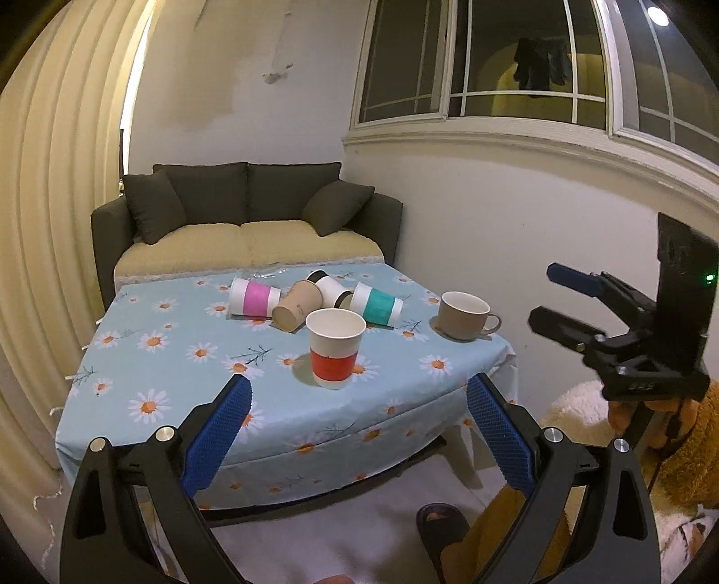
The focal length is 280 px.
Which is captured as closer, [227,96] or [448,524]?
[448,524]

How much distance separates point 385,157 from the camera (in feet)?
4.213

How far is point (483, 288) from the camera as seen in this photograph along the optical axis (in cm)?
90.3

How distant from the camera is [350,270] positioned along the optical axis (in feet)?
2.606

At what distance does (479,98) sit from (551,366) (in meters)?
0.992

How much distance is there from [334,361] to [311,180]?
4.358 feet

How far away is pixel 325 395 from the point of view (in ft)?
1.138

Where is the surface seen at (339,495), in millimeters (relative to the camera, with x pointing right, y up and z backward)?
(-53, -485, -565)

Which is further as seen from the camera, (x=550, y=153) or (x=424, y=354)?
(x=550, y=153)

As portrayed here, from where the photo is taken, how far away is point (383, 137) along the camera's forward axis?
1.244 metres

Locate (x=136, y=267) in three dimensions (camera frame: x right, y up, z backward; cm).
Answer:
(-80.8, 11.9, -75.2)

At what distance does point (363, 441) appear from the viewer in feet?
1.229

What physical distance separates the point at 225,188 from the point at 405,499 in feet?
5.014

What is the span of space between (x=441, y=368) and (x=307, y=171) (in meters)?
1.350

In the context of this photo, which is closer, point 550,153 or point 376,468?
point 376,468

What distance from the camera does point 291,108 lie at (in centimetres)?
134.2

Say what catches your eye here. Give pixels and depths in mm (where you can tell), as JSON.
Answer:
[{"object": "daisy-cloth table", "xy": [147, 359], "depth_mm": 331}, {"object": "sofa", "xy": [245, 224]}, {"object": "red cup", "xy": [334, 348], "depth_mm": 321}, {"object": "beige mug", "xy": [464, 315], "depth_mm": 476}]

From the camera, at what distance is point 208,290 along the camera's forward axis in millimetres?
569
